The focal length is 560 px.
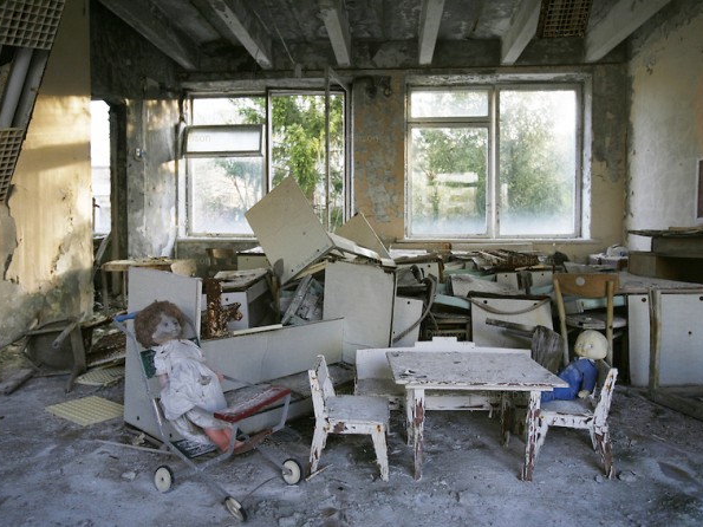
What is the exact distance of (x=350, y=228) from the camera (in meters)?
5.76

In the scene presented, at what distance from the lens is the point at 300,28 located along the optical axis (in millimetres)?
8110

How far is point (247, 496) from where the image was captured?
8.26ft

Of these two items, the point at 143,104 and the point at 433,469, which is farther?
the point at 143,104

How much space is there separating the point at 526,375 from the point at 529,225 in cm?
627

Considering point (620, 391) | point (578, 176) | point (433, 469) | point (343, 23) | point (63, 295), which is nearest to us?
point (433, 469)

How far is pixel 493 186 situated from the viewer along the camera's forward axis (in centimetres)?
865

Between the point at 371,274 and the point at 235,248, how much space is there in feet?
16.5

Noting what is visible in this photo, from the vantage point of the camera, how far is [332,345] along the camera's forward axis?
4.22 metres

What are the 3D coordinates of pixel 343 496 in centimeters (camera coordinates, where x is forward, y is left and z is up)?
(252, 4, -105)

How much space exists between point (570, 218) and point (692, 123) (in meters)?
2.51

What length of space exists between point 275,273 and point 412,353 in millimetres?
1773

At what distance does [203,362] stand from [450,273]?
127 inches

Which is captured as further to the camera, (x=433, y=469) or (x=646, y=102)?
(x=646, y=102)

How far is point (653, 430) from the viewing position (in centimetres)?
333

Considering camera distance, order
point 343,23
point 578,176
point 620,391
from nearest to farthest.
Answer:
point 620,391
point 343,23
point 578,176

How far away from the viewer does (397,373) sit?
8.96 feet

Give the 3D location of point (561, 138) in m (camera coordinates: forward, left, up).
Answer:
(8.55, -3.20, 1.90)

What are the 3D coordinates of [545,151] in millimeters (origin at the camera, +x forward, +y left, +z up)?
(8584, -2963, 1708)

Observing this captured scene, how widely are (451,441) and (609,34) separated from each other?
620cm

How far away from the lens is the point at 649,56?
7370 millimetres

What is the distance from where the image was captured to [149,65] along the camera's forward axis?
7949 mm

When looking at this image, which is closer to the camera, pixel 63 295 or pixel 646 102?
pixel 63 295
